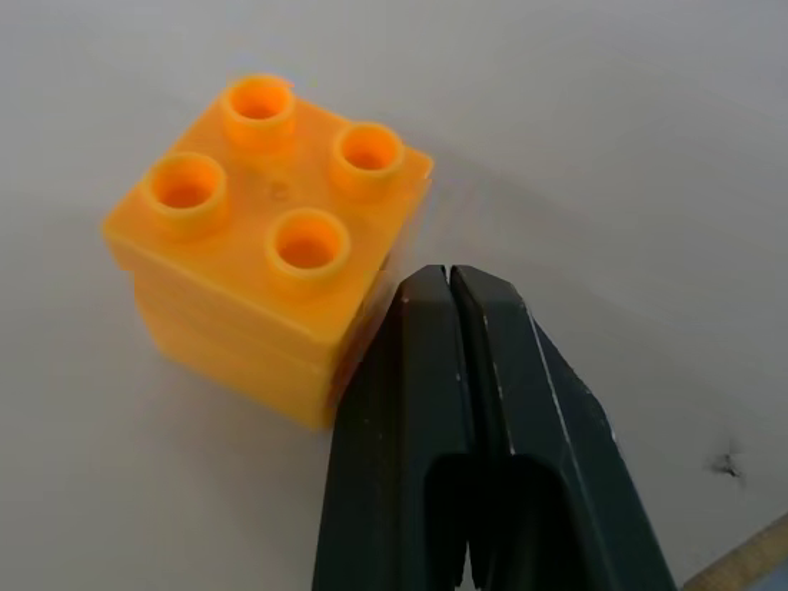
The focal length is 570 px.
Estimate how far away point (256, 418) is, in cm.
9.4
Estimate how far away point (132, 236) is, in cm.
7.3
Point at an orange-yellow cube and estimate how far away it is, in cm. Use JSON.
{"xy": [258, 239], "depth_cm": 7.5}
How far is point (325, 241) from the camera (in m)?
0.074
